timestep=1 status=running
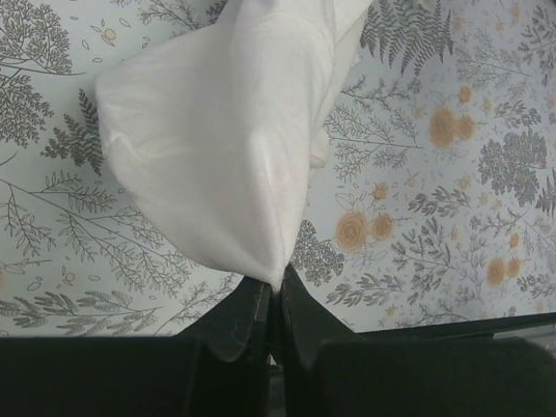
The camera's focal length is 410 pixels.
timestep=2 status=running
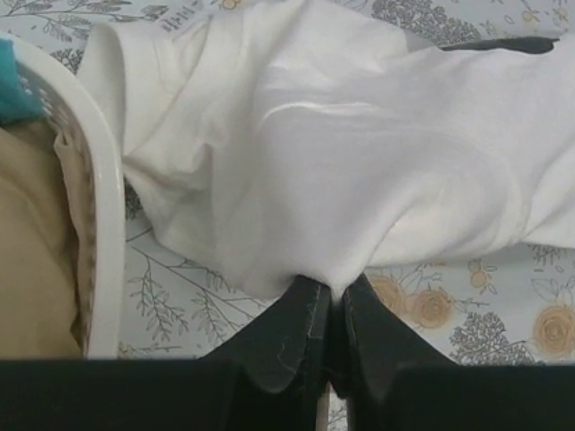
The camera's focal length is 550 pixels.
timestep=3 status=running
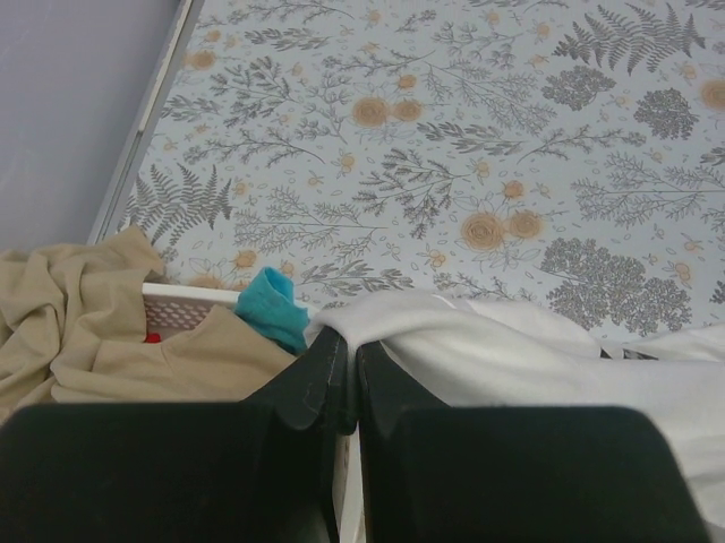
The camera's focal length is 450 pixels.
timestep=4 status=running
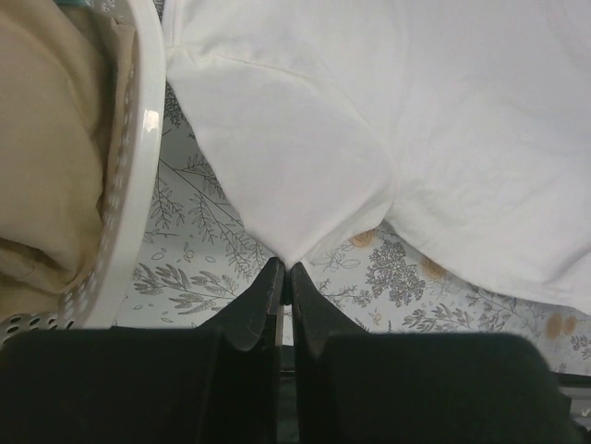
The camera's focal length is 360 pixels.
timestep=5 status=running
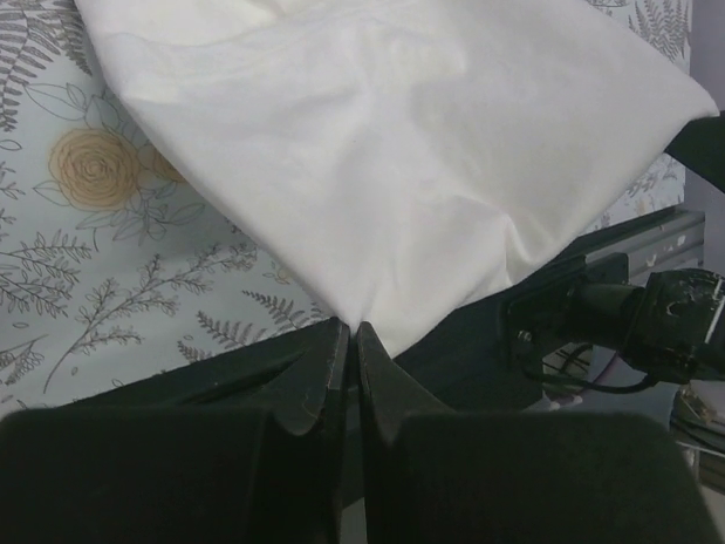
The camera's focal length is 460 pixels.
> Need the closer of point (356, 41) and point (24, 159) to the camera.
point (24, 159)
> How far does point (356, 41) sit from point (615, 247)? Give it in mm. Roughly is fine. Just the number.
395
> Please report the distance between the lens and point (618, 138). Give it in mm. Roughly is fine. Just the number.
202
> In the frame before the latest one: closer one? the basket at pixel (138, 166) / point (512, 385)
point (512, 385)
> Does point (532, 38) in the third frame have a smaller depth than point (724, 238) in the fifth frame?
Yes.
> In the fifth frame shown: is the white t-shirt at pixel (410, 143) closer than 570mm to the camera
Yes.
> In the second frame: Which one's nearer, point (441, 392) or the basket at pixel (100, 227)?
point (441, 392)
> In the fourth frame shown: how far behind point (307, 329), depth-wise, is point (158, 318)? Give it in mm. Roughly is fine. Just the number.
197
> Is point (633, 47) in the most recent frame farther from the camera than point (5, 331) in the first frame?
No.
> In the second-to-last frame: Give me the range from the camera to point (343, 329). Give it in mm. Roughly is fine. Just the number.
79
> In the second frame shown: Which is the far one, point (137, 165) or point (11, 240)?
point (137, 165)
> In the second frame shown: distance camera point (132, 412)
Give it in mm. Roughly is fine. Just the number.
34
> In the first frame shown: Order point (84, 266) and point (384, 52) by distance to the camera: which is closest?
point (84, 266)
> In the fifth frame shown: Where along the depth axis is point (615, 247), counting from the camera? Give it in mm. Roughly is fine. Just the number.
506
